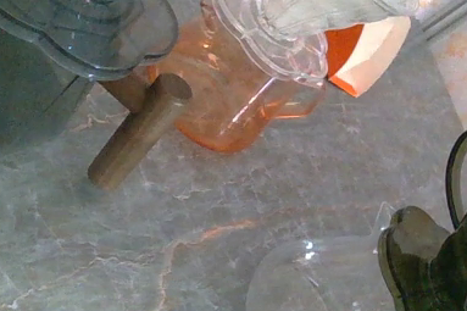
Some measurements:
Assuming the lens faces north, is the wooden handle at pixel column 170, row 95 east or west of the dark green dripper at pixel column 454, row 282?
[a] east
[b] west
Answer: [b]
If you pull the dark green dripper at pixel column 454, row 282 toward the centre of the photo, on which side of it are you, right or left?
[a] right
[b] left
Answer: [b]
